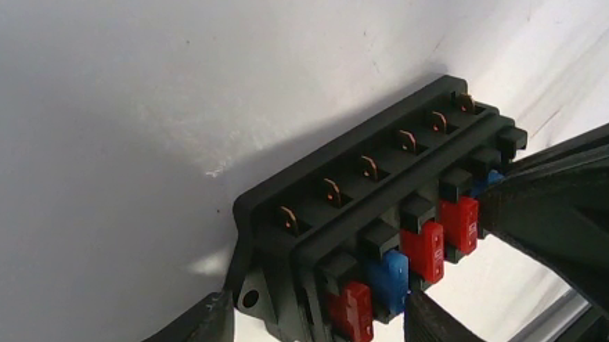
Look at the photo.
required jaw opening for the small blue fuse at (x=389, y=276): 1.0 cm
